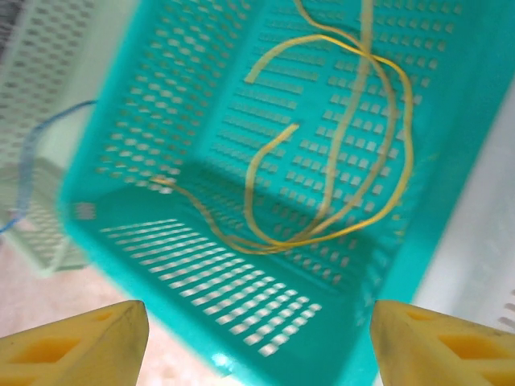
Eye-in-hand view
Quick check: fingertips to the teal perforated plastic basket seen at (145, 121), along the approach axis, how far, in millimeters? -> 213mm
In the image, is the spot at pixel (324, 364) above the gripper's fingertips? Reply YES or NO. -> NO
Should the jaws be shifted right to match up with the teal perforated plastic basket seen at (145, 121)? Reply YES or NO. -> NO
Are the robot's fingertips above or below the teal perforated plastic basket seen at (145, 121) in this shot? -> below
